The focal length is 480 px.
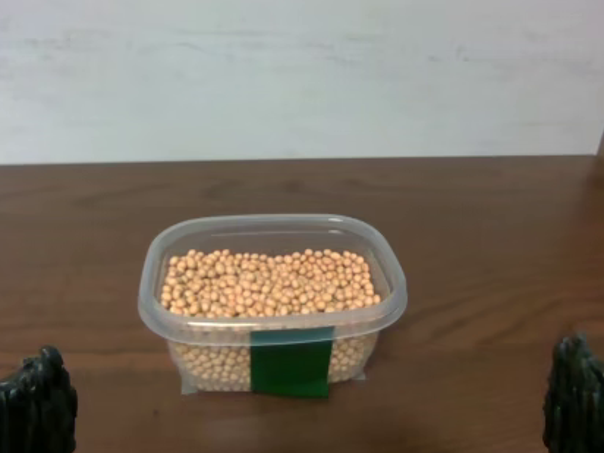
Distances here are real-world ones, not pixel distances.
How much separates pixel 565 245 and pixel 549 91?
26.5 cm

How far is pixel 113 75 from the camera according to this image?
538 millimetres

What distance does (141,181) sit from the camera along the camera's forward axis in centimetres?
55.5

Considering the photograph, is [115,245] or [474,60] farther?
[474,60]

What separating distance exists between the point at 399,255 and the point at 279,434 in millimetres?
223

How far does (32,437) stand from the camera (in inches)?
3.30

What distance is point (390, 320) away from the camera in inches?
10.64

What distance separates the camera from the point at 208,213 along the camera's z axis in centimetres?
49.6

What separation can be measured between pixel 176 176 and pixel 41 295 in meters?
0.230

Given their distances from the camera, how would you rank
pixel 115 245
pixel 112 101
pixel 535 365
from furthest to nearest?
pixel 112 101
pixel 115 245
pixel 535 365

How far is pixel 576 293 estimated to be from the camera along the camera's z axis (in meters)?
0.415

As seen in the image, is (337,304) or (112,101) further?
(112,101)

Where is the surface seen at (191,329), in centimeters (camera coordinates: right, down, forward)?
(-5.9, 5.4, 25.1)

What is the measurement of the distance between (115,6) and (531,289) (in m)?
0.503

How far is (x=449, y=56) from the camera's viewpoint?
59.3 cm

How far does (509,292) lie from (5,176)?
56.3 cm

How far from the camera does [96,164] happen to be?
1.926ft

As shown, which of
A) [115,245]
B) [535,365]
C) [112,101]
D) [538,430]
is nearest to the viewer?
[538,430]

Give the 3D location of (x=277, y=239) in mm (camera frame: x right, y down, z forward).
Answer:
(-18, 10, 347)

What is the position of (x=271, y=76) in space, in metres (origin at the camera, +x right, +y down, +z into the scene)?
(-0.036, -0.179, 0.569)

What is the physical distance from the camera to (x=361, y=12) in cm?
54.9

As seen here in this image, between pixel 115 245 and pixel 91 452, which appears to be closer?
pixel 91 452

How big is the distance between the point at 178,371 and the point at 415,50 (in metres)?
0.467
